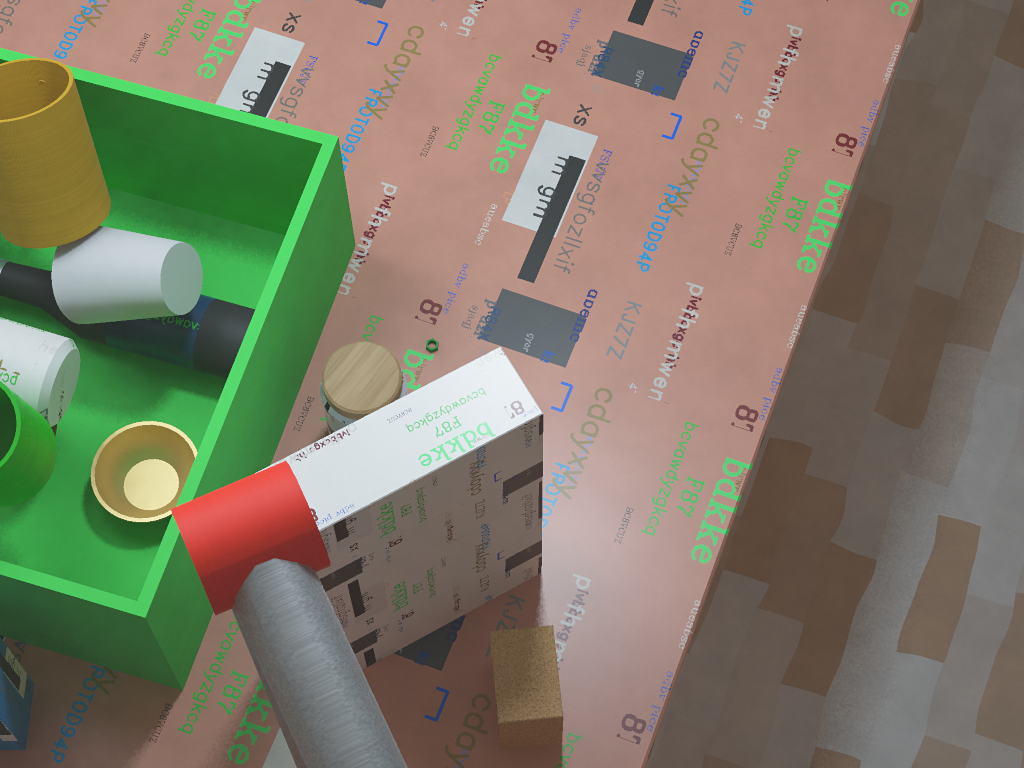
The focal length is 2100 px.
Between the bowl at (142,471) and the cup at (125,277), the distance is 0.17 m.
Between the spot at pixel (12,369) and the box at (526,687), the distance is 0.44 m.
Between the mug at (46,157) and the spot at pixel (50,509), the distance is 0.29 m.
Between the spot at pixel (884,290) and the spot at pixel (406,595), the distance is 1.08 m.
Between the spot at pixel (17,606) and the spot at pixel (775,721), the distance is 0.96 m.
From where the picture was taken, the box at (526,687) is about 1.51 m away.
